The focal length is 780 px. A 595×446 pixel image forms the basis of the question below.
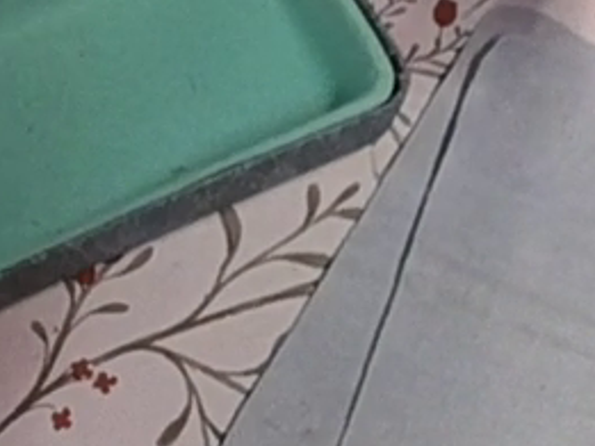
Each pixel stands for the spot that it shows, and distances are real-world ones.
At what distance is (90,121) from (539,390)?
0.102 meters

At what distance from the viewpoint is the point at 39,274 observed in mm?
132

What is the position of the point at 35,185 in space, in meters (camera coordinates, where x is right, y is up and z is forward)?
(-0.051, 0.007, 0.146)

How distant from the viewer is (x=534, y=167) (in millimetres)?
157

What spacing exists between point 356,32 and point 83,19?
0.197ft

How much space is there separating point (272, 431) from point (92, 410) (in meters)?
0.033

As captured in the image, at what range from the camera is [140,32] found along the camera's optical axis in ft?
0.524

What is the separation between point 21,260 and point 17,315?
0.019m

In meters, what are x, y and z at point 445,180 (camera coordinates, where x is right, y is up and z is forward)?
(0.030, 0.009, 0.154)

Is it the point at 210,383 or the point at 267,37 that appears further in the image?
the point at 267,37

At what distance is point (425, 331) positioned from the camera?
0.143 metres

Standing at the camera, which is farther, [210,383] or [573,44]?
[573,44]

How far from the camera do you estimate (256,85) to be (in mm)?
156

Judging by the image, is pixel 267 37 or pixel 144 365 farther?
pixel 267 37

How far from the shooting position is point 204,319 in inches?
5.59

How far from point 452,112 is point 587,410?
6.7 cm

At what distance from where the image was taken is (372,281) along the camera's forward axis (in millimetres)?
147

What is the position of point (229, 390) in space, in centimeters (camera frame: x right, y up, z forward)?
(-1.3, -3.0, 13.8)

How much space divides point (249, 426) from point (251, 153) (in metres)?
0.048

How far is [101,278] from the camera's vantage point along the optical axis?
0.470 feet

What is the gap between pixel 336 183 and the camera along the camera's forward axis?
0.153 metres
